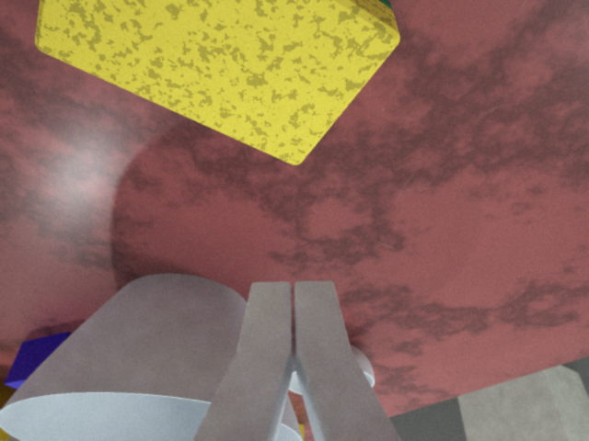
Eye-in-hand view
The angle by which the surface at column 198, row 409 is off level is 65°.
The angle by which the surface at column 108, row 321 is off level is 65°.
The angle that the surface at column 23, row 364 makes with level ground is 90°.
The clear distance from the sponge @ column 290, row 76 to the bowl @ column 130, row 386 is 0.131 m.
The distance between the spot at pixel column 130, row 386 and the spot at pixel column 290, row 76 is 0.177 m.
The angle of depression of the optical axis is 40°.
